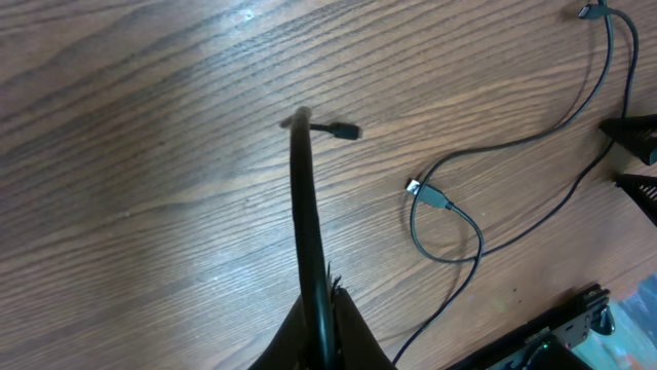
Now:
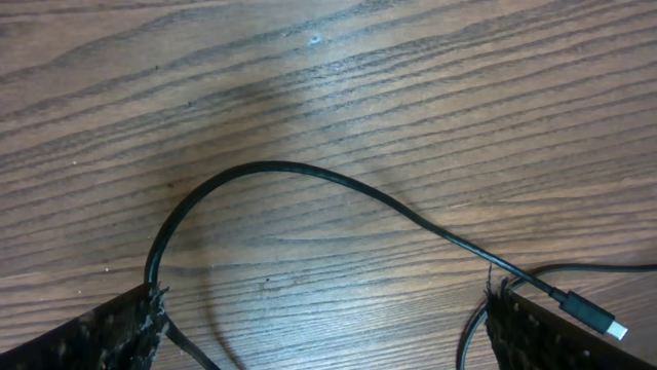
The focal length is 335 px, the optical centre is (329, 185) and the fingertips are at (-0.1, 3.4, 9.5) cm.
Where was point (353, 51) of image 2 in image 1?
[279, 22]
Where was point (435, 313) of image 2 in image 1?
[368, 202]
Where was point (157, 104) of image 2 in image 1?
[138, 84]
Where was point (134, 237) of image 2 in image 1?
[143, 188]
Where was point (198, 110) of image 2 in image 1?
[171, 84]
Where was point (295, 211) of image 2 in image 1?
[257, 146]
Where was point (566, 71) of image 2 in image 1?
[431, 15]
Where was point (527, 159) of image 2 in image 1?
[413, 83]
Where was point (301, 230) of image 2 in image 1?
[264, 160]
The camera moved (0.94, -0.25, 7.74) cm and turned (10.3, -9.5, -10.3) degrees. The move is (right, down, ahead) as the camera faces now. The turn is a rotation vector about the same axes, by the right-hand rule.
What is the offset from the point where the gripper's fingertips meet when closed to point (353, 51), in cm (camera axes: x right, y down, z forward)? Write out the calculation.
In image 1: (279, 22)
Lens distortion: small
With the camera's turn undone = (279, 22) rotated by (-10.3, 9.5, 10.3) degrees = (359, 91)
Parallax in y = 91 − 51 = 40 px
Pixels from centre = 91 − 185 = -94 px
Depth = (focal length × move down − pixels from centre × move ahead) ÷ parallax = (335 × (-0.25) − (-94) × 7.74) ÷ 40 = (-83.75 − (-727.56)) ÷ 40 = 643.81 ÷ 40 = 16.1 cm
Right of the camera = (x − centre x) × depth ÷ focal length = (353 − 329) × 16.1 ÷ 335 = 1.2 cm
Down from the camera = (y − centre y) × depth ÷ focal length = (51 − 185) × 16.1 ÷ 335 = -6.4 cm
Offset = (right, down, depth) − fingertips = (1.2, -6.4, 16.1) − (-0.1, 3.4, 9.5) = (1.3, -9.8, 6.6) cm
Would closing now pinch that exact spot? no
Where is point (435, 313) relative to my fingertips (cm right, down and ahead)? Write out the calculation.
In image 1: (368, 202)
Lens distortion: small
With the camera's turn undone = (368, 202) rotated by (-10.3, 9.5, 10.3) degrees = (418, 277)
Parallax in y = 277 − 313 = -36 px
Pixels from centre = 277 − 185 = 92 px
Depth = (focal length × move down − pixels from centre × move ahead) ÷ parallax = (335 × (-0.25) − 92 × 7.74) ÷ (-36) = (-83.75 − 712.08) ÷ (-36) = -795.83 ÷ (-36) = 22.1 cm
Right of the camera = (x − centre x) × depth ÷ focal length = (435 − 329) × 22.1 ÷ 335 = 7.0 cm
Down from the camera = (y − centre y) × depth ÷ focal length = (313 − 185) × 22.1 ÷ 335 = 8.4 cm
Offset = (right, down, depth) − fingertips = (7.0, 8.4, 22.1) − (-0.1, 3.4, 9.5) = (7.1, 5.0, 12.6) cm
Would closing now pinch that exact spot? no
